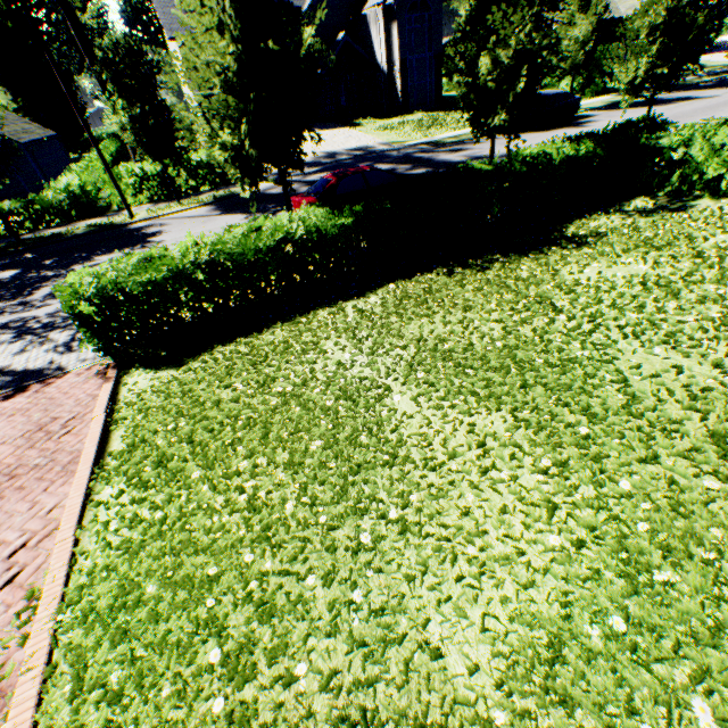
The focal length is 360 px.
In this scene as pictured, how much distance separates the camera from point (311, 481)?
3.87 metres

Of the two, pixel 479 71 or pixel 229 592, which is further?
pixel 479 71

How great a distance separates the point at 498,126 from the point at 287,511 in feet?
40.4

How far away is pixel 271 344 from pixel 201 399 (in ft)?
5.44

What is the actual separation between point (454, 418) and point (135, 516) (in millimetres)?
3709

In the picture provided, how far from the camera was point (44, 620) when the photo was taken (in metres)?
3.14

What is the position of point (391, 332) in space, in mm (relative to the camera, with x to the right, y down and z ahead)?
(482, -541, 6293)

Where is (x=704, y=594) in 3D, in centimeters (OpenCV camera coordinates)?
(209, 142, 224)

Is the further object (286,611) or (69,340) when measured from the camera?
(69,340)

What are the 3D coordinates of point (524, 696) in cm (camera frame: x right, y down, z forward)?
(91, 188, 206)

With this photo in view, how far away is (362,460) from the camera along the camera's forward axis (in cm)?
398

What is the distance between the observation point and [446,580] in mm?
2785

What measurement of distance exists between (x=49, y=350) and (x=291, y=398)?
22.8ft

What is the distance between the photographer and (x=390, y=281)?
27.9 ft

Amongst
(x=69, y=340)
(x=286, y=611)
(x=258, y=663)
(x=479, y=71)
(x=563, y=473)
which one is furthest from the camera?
(x=479, y=71)

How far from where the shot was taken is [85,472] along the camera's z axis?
4.71 meters

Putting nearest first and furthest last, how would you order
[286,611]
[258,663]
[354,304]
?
[258,663] → [286,611] → [354,304]

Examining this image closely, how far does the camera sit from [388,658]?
244 cm

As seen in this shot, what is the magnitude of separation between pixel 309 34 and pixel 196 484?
10576mm

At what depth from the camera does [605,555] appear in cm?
257

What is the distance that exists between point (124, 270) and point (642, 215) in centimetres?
1156

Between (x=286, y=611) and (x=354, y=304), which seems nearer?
(x=286, y=611)

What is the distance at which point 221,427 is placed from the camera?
192 inches
